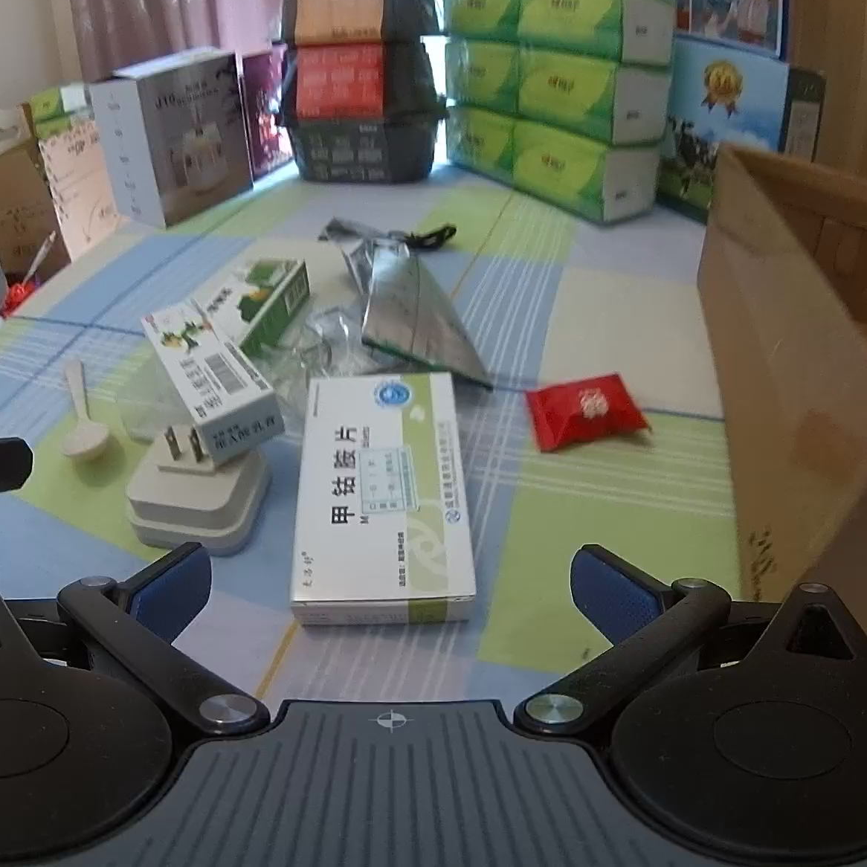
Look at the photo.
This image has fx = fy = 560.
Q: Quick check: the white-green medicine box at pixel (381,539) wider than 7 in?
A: no
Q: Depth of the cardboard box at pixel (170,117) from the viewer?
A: 20 in from the camera.
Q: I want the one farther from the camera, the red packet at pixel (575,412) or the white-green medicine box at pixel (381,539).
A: The red packet is the more distant one.
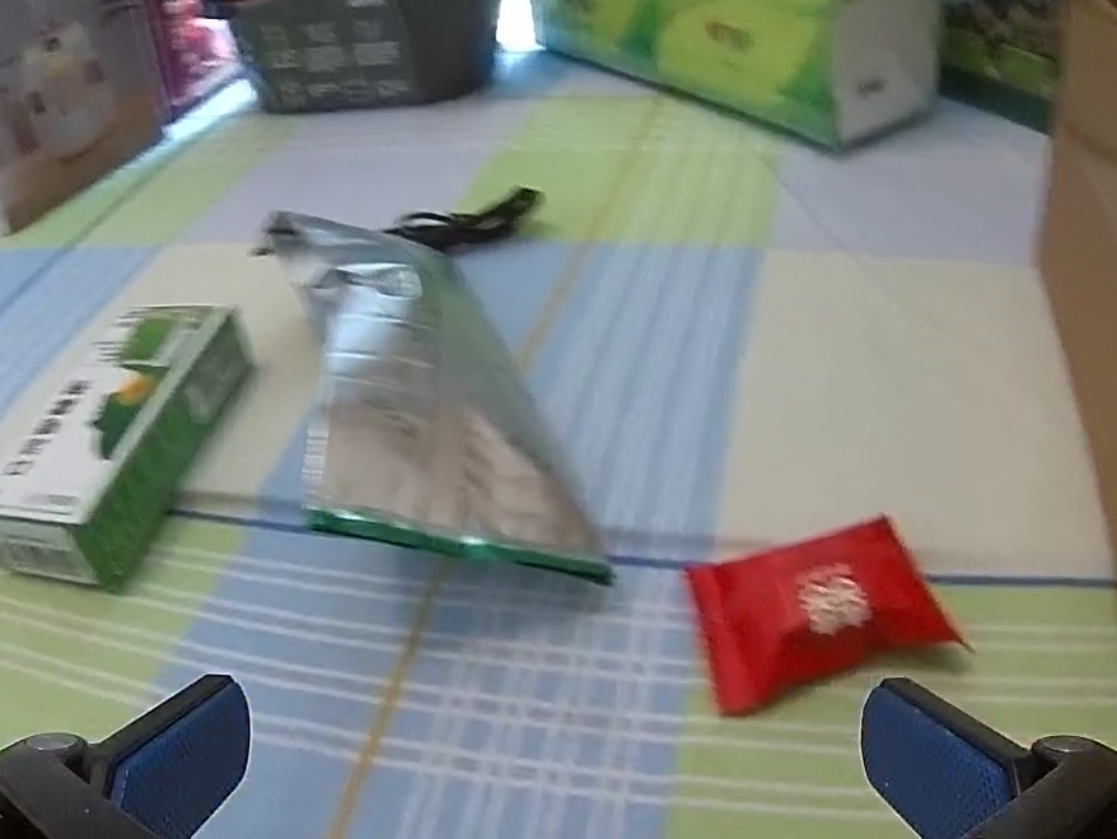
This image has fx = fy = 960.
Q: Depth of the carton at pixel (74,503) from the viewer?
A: 10 in from the camera.
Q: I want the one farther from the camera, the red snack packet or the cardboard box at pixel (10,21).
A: The cardboard box is the more distant one.
